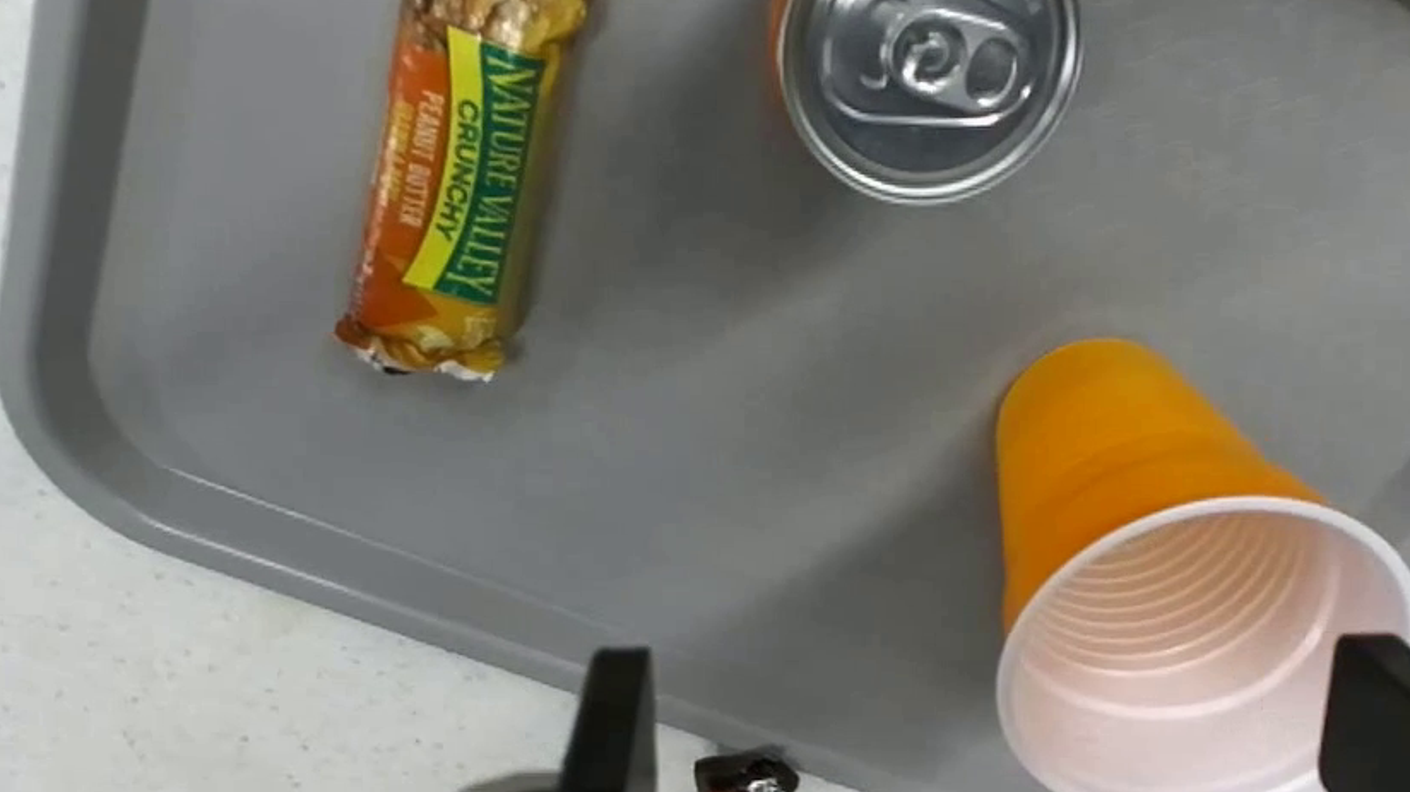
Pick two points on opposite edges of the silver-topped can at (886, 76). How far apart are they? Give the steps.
Real size ≈ 5.3 cm
Endpoints: (777, 76), (1077, 76)
Size in the image = 1077 − 777 = 300 px
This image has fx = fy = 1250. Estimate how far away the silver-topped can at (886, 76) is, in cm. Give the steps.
Depth = focal length × real size ÷ size in the image = 1250 × 5.3 ÷ 300 = 22.1 cm
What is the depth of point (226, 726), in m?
0.45
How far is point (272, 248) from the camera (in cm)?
34.9
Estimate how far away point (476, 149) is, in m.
0.31
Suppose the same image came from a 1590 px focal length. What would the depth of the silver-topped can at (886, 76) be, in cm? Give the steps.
Depth = focal length × real size ÷ size in the image = 1590 × 5.3 ÷ 300 = 28.1 cm
